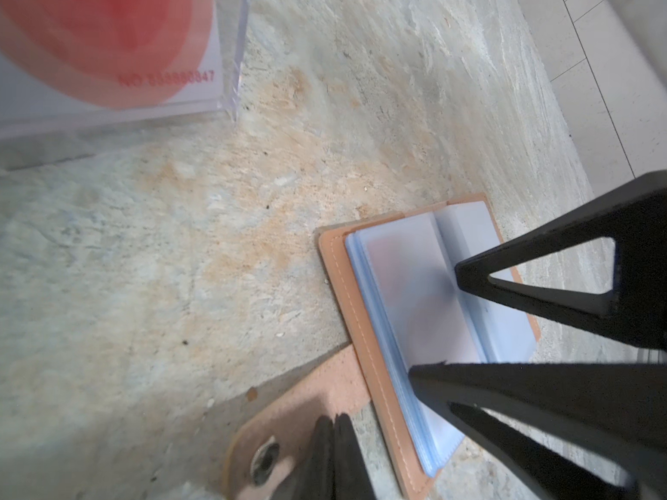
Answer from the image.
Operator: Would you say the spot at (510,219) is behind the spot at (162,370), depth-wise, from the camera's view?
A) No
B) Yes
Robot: B) Yes
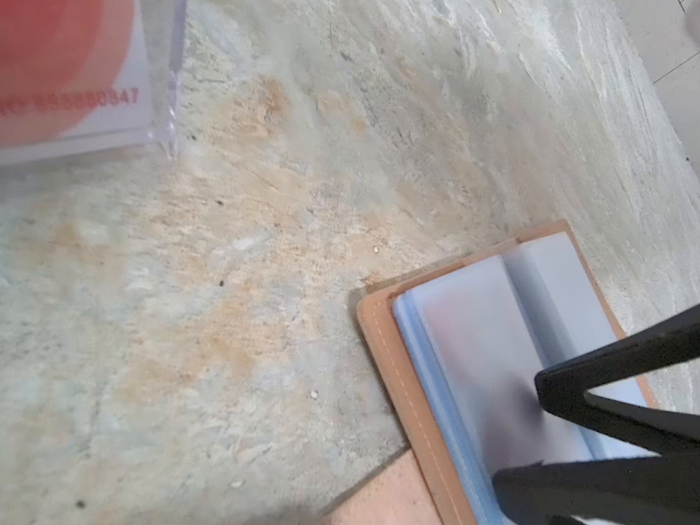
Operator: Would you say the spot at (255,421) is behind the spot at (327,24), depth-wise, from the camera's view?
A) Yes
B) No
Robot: B) No
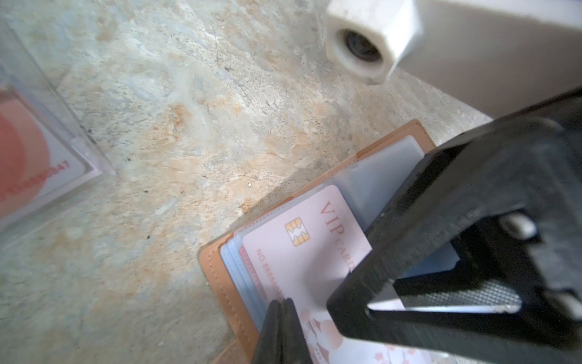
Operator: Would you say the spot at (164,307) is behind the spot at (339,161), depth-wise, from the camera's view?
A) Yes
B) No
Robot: B) No
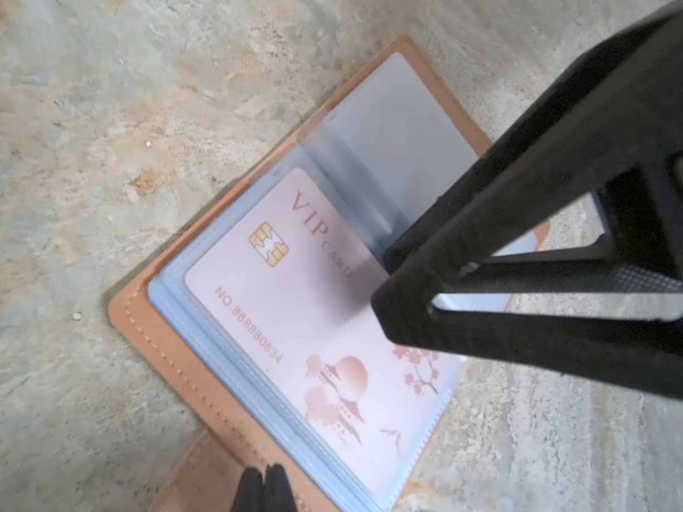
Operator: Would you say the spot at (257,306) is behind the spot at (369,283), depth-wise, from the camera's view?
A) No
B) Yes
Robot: A) No
